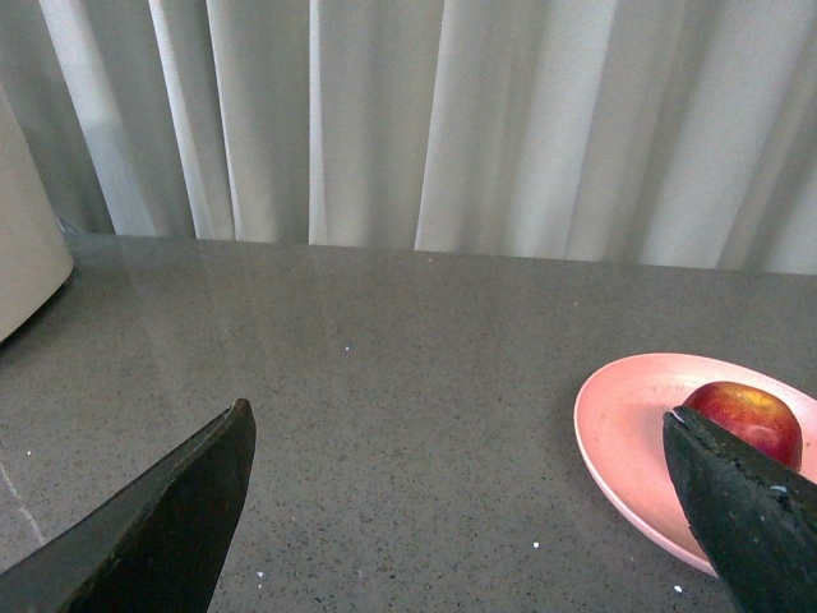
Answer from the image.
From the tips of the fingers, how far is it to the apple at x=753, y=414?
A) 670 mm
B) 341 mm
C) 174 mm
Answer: B
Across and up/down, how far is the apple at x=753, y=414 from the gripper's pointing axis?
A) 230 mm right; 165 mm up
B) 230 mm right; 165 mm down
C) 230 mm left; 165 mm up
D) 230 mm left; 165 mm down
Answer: B
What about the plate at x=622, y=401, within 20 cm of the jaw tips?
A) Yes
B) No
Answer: B
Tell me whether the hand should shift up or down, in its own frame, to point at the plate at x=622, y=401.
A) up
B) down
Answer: B
